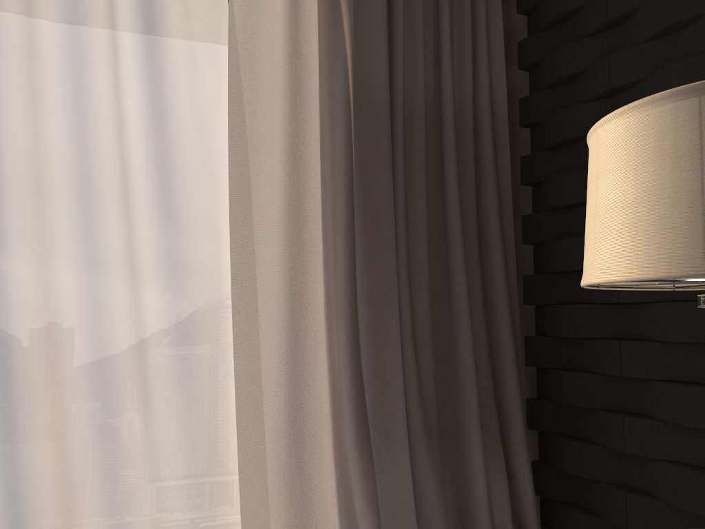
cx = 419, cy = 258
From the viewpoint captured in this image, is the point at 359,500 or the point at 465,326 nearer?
the point at 359,500

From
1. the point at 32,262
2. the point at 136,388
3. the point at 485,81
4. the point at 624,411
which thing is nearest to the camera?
the point at 32,262

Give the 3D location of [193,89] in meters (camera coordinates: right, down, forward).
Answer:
(-0.56, -0.42, 1.50)

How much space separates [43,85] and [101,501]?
3.00ft

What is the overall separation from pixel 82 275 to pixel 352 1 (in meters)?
1.02

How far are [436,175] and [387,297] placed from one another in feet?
1.60

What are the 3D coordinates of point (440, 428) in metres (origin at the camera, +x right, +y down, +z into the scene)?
(0.06, 0.52, 1.86)

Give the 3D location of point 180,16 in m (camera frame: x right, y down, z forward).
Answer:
(-0.58, -0.59, 1.48)

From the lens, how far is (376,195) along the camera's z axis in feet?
5.73

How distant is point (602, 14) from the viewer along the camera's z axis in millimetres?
1737

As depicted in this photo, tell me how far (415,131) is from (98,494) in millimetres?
1279

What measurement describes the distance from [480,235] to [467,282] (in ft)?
0.86

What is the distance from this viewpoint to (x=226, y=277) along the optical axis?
1.53m

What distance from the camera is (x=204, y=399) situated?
147cm

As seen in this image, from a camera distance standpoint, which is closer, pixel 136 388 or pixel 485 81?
pixel 136 388

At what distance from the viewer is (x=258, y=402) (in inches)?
60.2

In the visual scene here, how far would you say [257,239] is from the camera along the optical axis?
5.09 ft

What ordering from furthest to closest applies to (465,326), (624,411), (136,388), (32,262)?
(465,326)
(624,411)
(136,388)
(32,262)

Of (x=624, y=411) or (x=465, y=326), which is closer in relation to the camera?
(x=624, y=411)

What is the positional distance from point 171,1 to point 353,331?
0.92m

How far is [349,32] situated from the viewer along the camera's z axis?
1.70 metres

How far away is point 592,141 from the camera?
87cm

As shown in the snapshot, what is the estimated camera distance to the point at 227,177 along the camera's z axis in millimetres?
1557
